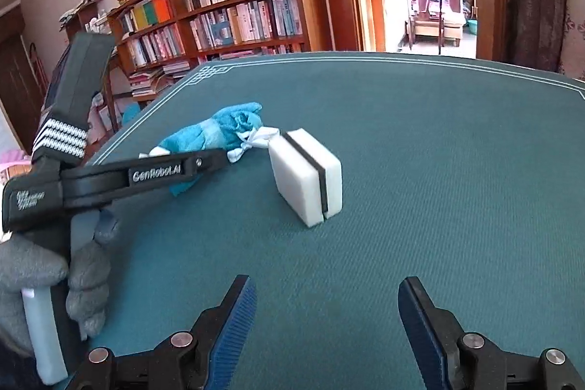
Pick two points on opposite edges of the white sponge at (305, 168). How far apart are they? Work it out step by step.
Real span ~ 6.3 cm
Opposite edges: (291, 131), (325, 218)
Span in pixels = sqrt((325 - 291)**2 + (218 - 131)**2) = 93 px
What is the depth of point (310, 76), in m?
0.376
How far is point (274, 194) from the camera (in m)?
0.229
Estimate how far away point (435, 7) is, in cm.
234.4
